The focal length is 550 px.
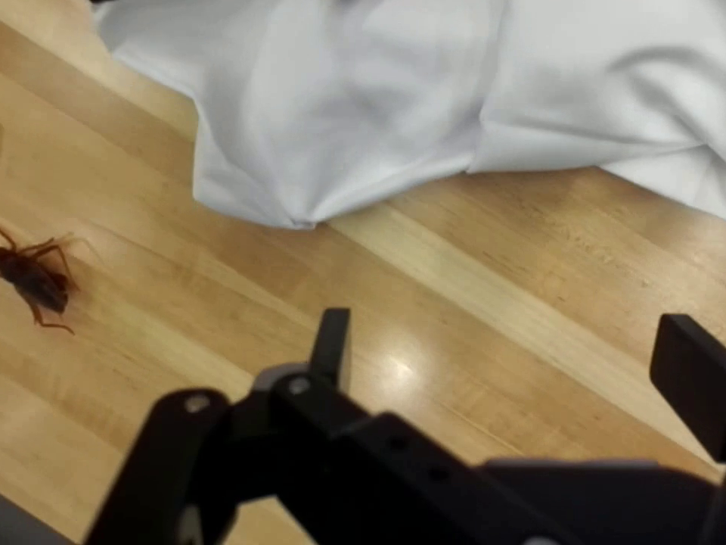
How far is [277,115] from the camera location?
0.257 m

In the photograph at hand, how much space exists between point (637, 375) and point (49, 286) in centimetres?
33.0

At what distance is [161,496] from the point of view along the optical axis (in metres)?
0.086

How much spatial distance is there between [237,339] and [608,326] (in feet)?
0.675

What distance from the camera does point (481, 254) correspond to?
10.98 inches

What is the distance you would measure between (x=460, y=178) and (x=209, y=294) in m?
0.159

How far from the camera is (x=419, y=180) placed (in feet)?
0.824

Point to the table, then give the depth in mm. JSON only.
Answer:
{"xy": [494, 401], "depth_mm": 298}

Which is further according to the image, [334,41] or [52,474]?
[52,474]

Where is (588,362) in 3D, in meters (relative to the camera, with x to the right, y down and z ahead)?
(0.117, 0.046, 0.278)

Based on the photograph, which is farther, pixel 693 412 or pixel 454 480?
pixel 693 412

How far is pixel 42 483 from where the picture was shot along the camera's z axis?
40.5 centimetres

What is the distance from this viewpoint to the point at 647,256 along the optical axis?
0.257 m

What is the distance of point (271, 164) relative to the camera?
263 mm

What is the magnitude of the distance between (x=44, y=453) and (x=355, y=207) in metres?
0.294

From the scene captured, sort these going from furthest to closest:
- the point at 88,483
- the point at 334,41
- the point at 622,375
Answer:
the point at 88,483 > the point at 622,375 > the point at 334,41

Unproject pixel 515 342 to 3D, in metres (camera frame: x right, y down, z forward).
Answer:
(0.080, 0.037, 0.287)

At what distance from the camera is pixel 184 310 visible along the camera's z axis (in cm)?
33.5
